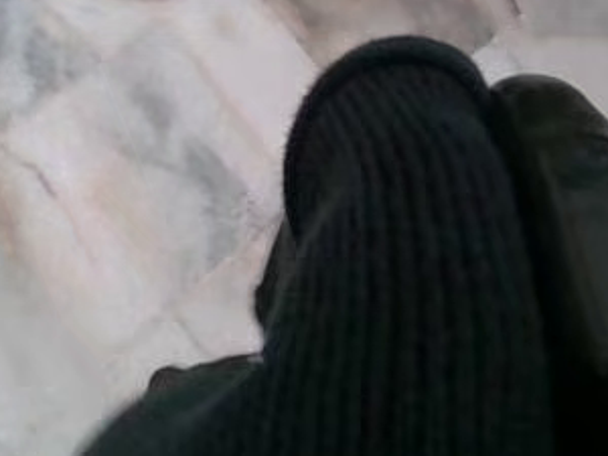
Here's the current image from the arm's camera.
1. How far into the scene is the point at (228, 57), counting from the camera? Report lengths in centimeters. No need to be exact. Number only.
90
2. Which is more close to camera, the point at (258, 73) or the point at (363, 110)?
point at (363, 110)
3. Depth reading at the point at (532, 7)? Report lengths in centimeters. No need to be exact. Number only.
97
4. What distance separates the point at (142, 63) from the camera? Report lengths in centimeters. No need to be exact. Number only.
89
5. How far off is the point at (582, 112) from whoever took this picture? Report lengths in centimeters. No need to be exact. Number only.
8
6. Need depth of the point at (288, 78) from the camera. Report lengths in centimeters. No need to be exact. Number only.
90
